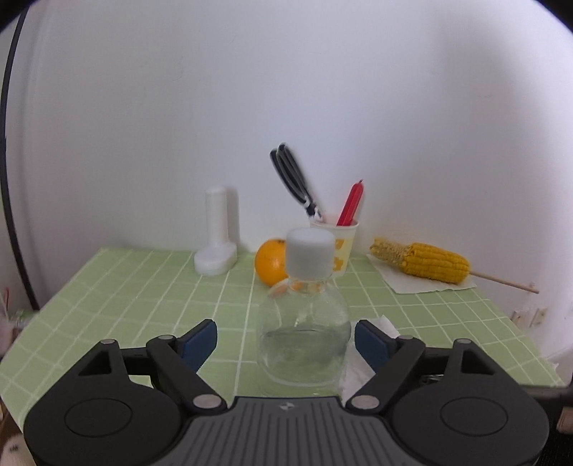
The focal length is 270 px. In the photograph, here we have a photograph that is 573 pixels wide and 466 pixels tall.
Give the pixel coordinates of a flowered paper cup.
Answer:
(338, 247)

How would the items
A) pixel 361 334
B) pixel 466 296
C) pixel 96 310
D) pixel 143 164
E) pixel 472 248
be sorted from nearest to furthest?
pixel 361 334 < pixel 96 310 < pixel 466 296 < pixel 143 164 < pixel 472 248

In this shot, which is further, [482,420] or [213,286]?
[213,286]

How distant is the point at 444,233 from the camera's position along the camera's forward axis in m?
0.439

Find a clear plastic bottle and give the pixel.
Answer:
[304,337]

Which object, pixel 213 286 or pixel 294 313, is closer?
pixel 294 313

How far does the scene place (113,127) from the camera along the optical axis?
34.7 centimetres

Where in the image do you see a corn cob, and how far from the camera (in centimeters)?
(423, 262), 36.4 centimeters

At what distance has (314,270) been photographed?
11.9 centimetres

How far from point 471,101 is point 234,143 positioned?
430mm

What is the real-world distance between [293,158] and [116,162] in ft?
0.975

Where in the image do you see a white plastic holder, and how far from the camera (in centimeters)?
(217,237), 38.5 centimeters

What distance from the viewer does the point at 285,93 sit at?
1.132ft

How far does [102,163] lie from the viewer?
370 millimetres

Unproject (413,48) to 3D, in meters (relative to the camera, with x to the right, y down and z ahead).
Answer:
(0.215, -0.350, 0.308)

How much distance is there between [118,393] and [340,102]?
0.421m

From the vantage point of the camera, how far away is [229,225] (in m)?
0.421

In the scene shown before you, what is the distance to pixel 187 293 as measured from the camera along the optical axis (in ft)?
1.054

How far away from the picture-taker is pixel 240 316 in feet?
0.935

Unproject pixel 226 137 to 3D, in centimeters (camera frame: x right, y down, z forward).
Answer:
(-8.7, -18.2, 36.9)

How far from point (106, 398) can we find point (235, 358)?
0.179 m
